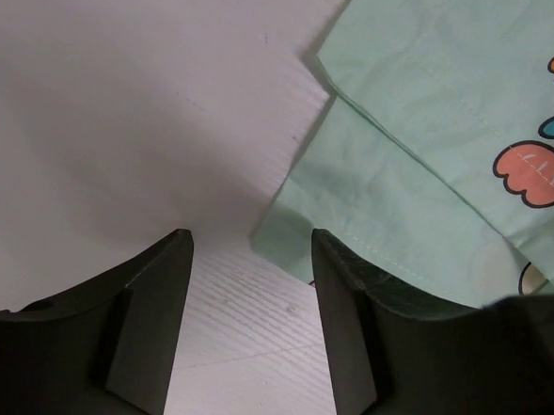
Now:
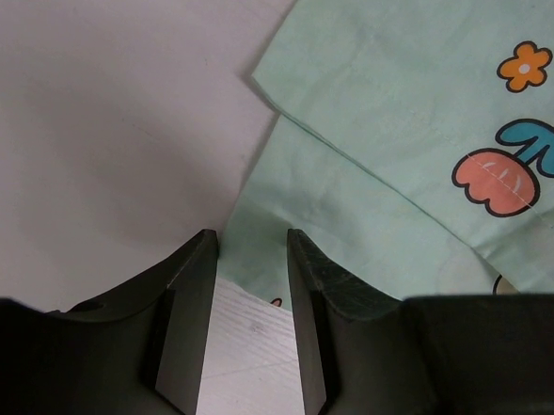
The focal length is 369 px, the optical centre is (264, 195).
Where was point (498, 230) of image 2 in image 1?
[532, 220]
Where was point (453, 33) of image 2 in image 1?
[509, 26]
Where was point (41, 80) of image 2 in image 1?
[97, 46]
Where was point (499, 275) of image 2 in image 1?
[529, 263]
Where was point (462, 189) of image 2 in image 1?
[501, 179]
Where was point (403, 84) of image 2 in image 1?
[456, 73]
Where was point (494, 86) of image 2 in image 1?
[543, 79]
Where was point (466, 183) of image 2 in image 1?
[506, 174]
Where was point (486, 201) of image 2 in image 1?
[523, 192]
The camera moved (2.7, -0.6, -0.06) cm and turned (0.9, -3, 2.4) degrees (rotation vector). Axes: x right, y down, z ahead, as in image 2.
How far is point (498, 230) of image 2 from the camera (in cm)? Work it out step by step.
In image 1: (532, 220)
Lens distortion: small
With the camera's turn undone = (532, 220) rotated by (-0.9, 3, -2.4) degrees = (564, 215)
Parallax in x = 564 − 498 = 66 px
Pixels from centre = 564 − 264 = 300 px
Depth = (focal length × move right − pixels from centre × move ahead) ÷ parallax = (369 × 2.7 − 300 × (-0.06)) ÷ 66 = (996.3 − (-18)) ÷ 66 = 1014.3 ÷ 66 = 15.4 cm
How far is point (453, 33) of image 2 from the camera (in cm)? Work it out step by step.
In image 1: (509, 26)
Lens distortion: small
With the camera's turn undone = (509, 26) rotated by (-0.9, 3, -2.4) degrees = (528, 16)
Parallax in x = 528 − 453 = 75 px
Pixels from centre = 528 − 264 = 264 px
Depth = (focal length × move right − pixels from centre × move ahead) ÷ parallax = (369 × 2.7 − 264 × (-0.06)) ÷ 75 = (996.3 − (-15.84)) ÷ 75 = 1012.14 ÷ 75 = 13.5 cm
